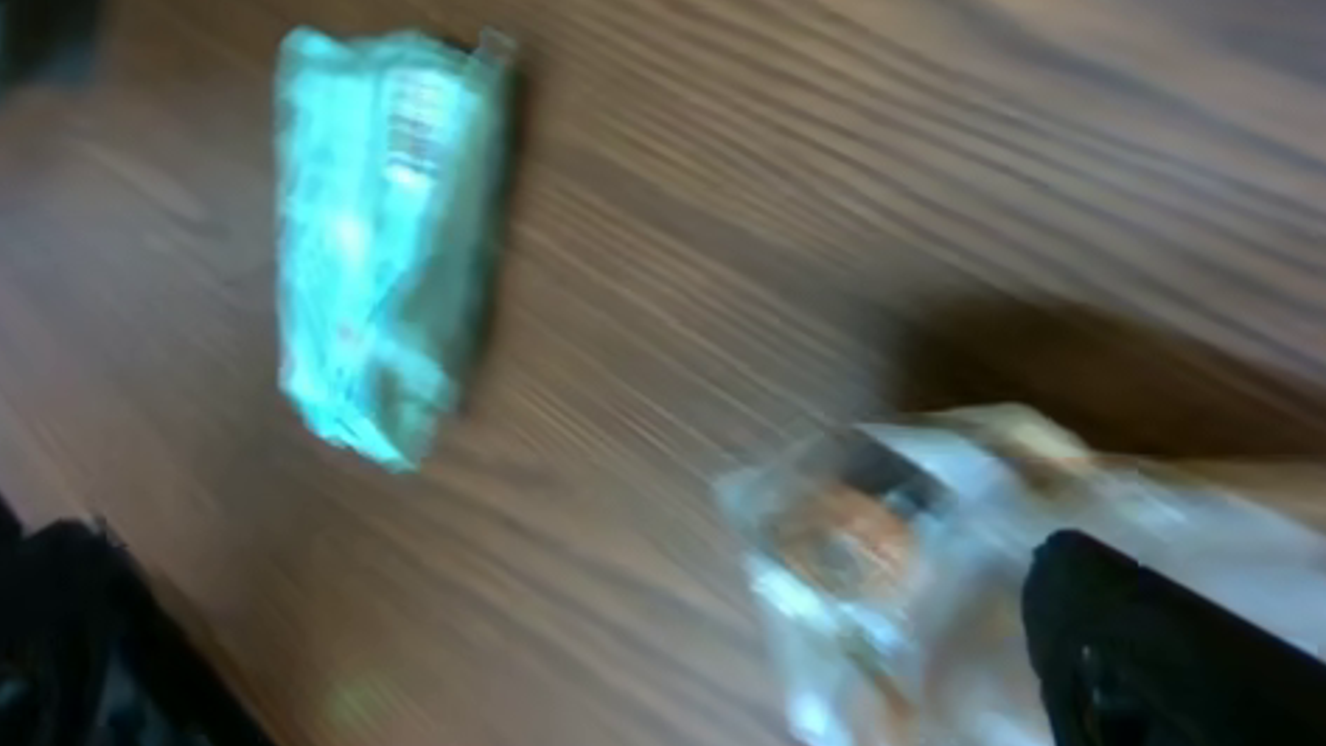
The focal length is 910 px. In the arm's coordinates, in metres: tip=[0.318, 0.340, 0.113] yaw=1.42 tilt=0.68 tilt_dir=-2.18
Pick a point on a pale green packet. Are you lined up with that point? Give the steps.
Pale green packet: at (391, 102)
Where the gripper would land if lowered straight down: (929, 340)
Offset right in the image ≈ -0.129 m
Offset up in the image ≈ 0.049 m
Image right, in the arm's axes = (cos(yaw), sin(yaw)) = (cos(1.42), sin(1.42)) = (0.150, 0.989)
Image up, in the arm's axes = (-sin(yaw), cos(yaw)) = (-0.989, 0.150)
Move = offset right × image right + offset up × image up = -0.129 × (0.150, 0.989) + 0.049 × (-0.989, 0.150) = (-0.068, -0.120) m
Goal = tip + move = (0.318, 0.340) + (-0.068, -0.120) = (0.250, 0.220) m
Length of the move = √((-0.068)² + (-0.120)²) = 0.138 m
Lined up (within 0.02 m)? 0.138 ≥ 0.02, so no
